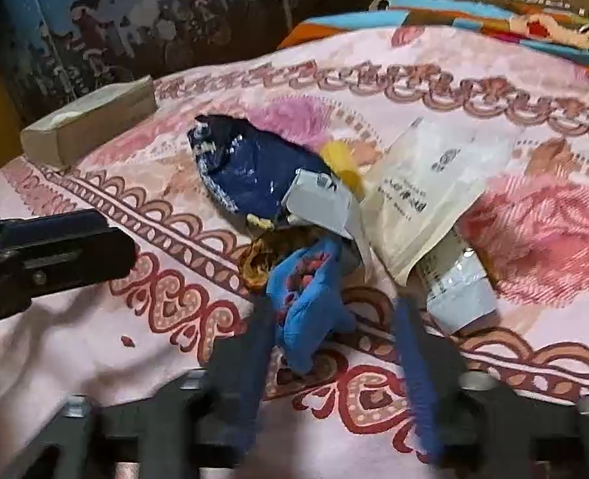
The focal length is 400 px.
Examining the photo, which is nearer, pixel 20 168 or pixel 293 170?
pixel 293 170

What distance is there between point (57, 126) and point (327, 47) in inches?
9.39

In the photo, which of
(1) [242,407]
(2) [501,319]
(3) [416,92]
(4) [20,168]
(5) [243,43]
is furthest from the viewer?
(5) [243,43]

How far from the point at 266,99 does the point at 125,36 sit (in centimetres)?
72.6

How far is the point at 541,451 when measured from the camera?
0.200 ft

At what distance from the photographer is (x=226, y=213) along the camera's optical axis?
0.623 feet

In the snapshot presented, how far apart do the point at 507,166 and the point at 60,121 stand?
33.4 cm

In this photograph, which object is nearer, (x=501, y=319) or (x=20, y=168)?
(x=501, y=319)

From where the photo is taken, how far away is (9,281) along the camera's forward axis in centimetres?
10.0

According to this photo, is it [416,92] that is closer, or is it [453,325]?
[453,325]

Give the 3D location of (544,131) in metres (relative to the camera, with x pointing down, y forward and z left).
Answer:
(-0.055, 0.174, -0.130)

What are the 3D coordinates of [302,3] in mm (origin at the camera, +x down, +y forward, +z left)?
(-830, 1244, -14)

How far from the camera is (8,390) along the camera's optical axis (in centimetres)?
14.6

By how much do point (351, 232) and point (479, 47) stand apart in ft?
0.662

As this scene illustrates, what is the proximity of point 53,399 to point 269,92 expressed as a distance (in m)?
0.232

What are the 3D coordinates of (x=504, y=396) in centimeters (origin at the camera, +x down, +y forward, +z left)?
(3.5, 7.2, -4.4)

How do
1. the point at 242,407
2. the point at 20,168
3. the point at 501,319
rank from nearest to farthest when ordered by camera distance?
the point at 242,407, the point at 501,319, the point at 20,168

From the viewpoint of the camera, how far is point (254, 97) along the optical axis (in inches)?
10.70

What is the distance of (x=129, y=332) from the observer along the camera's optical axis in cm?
15.6

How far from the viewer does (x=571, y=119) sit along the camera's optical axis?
0.571 ft

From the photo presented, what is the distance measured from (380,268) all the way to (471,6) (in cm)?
79.1

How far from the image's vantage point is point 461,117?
0.648 ft

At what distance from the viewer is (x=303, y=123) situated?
23.7cm
